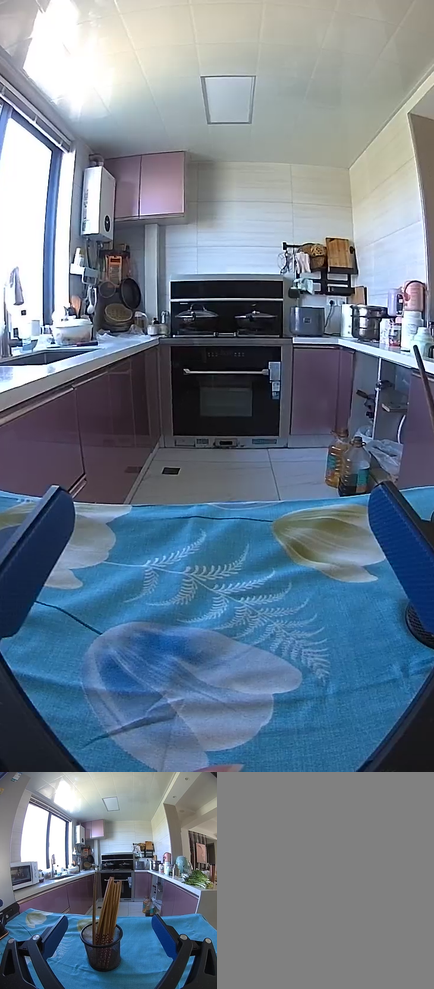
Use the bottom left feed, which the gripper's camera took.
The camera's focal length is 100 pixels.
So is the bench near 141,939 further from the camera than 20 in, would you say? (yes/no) no
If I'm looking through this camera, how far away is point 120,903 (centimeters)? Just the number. 242.0
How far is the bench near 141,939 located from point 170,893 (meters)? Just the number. 0.966
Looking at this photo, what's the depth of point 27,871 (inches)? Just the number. 31.1
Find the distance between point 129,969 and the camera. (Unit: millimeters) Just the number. 167
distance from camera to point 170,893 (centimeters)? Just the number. 101.8
